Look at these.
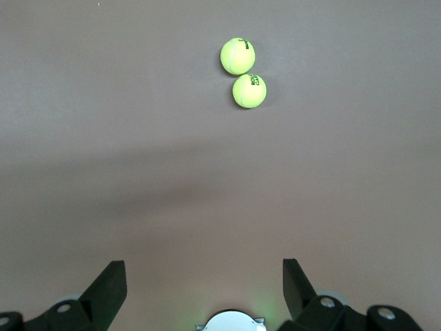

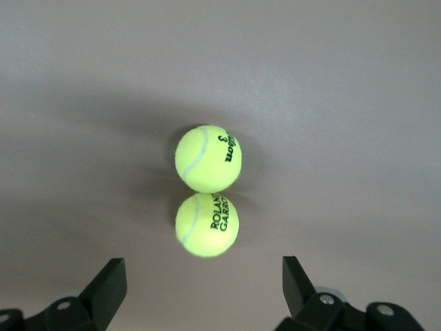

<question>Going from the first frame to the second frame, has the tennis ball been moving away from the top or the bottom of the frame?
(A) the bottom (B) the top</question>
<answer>B</answer>
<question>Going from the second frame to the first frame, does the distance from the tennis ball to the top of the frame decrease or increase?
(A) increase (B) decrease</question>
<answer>B</answer>
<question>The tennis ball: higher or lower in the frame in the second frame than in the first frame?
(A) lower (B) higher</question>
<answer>A</answer>
